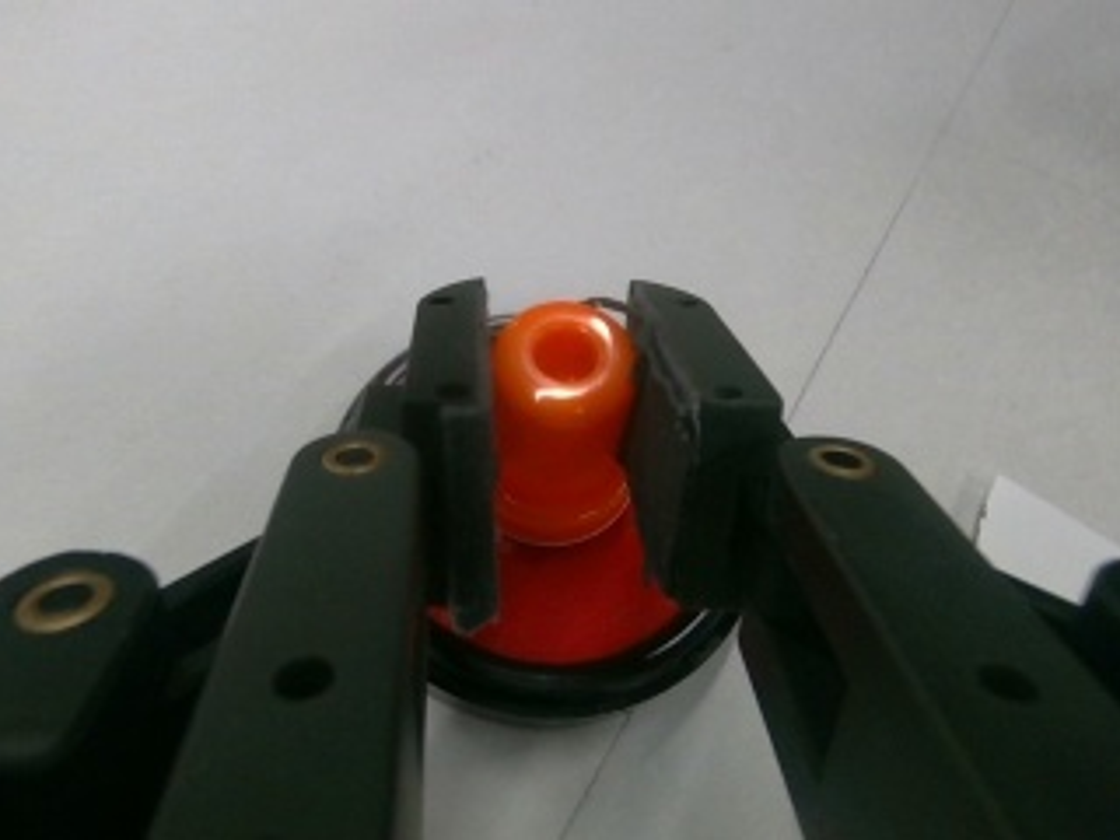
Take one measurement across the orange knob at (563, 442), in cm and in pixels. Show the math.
Real size ~ 3.3 cm
Edge pixels: (563, 302), (563, 544)
Apparent size = 544 - 302 = 242 px
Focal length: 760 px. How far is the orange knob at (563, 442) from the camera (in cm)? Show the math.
Distance = focal length * real size / apparent size = 760 * 3.3 / 242 = 10.4 cm
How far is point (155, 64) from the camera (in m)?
0.183
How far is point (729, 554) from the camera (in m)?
0.083
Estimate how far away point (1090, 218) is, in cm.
18.2
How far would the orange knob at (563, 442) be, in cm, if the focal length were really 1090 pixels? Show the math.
Distance = focal length * real size / apparent size = 1090 * 3.3 / 242 = 14.9 cm
